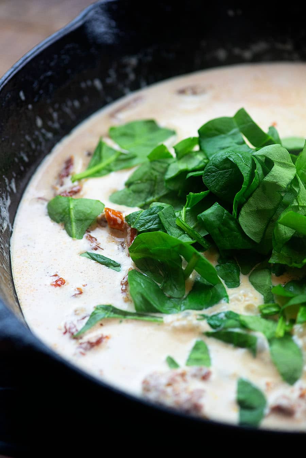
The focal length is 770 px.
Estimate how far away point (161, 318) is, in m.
0.33
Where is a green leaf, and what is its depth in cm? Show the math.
Location: (170, 261)
Edges: (132, 244), (224, 288)
Size in the image = √((224 − 132)² + (288 − 244)²) = 102 px
Physical size ≈ 4.4 cm
Depth = focal length × physical size ÷ size in the image = 770 × 4.4 ÷ 102 = 33.2 cm
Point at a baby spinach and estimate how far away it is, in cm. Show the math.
Location: (113, 314)
Edges: (73, 335), (161, 317)
Size in the image = √((161 − 73)² + (335 − 317)²) = 90 px
Physical size ≈ 3.8 cm
Depth = focal length × physical size ÷ size in the image = 770 × 3.8 ÷ 90 = 32.5 cm
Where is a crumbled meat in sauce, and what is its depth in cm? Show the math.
Location: (178, 389)
Edges: (142, 387), (204, 390)
Size in the image = √((204 − 142)² + (390 − 387)²) = 62 px
Physical size ≈ 2.4 cm
Depth = focal length × physical size ÷ size in the image = 770 × 2.4 ÷ 62 = 29.8 cm
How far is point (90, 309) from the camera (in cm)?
33.6
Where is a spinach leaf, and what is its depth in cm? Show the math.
Location: (267, 193)
Edges: (252, 239), (282, 147)
Size in the image = √((282 − 252)² + (239 − 147)²) = 97 px
Physical size ≈ 4.1 cm
Depth = focal length × physical size ÷ size in the image = 770 × 4.1 ÷ 97 = 32.5 cm
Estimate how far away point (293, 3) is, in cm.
49.3
